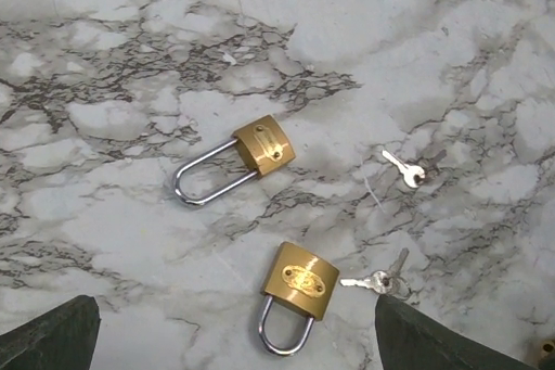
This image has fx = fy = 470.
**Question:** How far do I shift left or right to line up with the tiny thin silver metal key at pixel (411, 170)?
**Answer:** right by 11.1 centimetres

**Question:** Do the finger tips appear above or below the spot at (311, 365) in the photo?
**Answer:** above

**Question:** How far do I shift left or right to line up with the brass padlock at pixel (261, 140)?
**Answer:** right by 1.0 centimetres

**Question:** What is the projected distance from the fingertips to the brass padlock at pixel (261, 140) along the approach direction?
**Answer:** 13.2 centimetres

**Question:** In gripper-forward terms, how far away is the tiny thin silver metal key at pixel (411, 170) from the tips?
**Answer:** 15.8 centimetres

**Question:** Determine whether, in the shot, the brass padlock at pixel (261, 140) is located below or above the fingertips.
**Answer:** above

